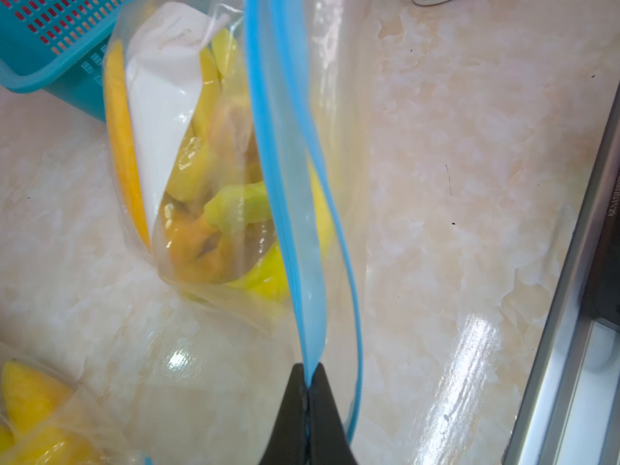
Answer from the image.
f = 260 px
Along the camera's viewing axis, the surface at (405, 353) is 198 millimeters out.
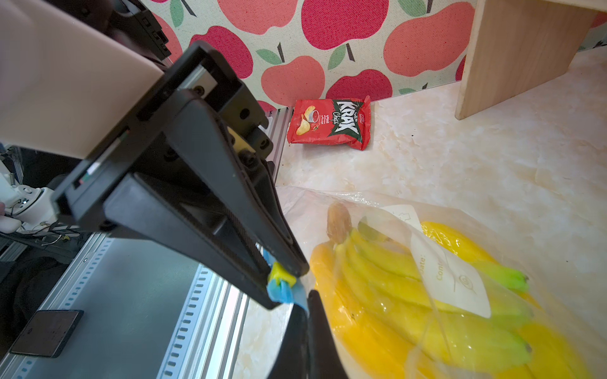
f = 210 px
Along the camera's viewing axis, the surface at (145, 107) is 93 millimeters out.
